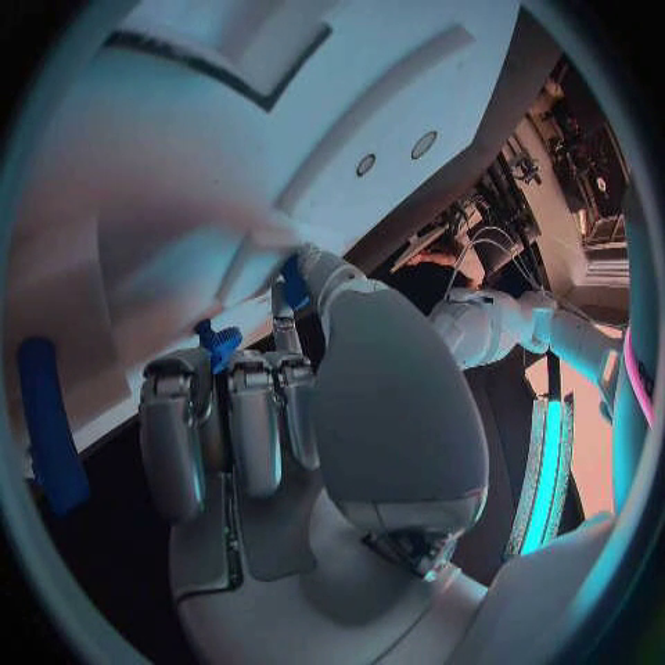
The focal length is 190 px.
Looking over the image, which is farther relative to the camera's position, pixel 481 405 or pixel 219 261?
pixel 481 405

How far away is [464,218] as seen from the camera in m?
0.997

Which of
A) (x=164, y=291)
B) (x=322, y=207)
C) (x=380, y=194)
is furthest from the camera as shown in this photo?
(x=380, y=194)

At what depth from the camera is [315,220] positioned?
4.25 inches

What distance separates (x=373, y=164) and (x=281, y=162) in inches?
2.19

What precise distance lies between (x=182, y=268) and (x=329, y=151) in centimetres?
7.7

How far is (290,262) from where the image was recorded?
0.423 feet

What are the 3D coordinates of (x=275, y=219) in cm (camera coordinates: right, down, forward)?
(-2.7, -4.6, 8.7)

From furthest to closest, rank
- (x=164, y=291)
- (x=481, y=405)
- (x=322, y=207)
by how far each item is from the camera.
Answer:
(x=481, y=405), (x=322, y=207), (x=164, y=291)

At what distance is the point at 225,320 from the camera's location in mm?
152

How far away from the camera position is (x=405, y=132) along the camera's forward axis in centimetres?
7.3

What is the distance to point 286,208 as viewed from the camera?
0.272 feet

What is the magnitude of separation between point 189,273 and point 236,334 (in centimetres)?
11.1

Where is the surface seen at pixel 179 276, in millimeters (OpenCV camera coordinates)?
(-70, -21, 70)

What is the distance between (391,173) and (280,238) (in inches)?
3.33

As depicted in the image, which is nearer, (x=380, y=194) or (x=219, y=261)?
(x=219, y=261)

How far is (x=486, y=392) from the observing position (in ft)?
5.643

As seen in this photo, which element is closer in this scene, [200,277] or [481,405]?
[200,277]

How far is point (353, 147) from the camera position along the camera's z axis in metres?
0.068

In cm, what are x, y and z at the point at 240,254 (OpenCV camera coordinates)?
(-4.7, -3.3, 9.0)

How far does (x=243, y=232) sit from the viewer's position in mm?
80
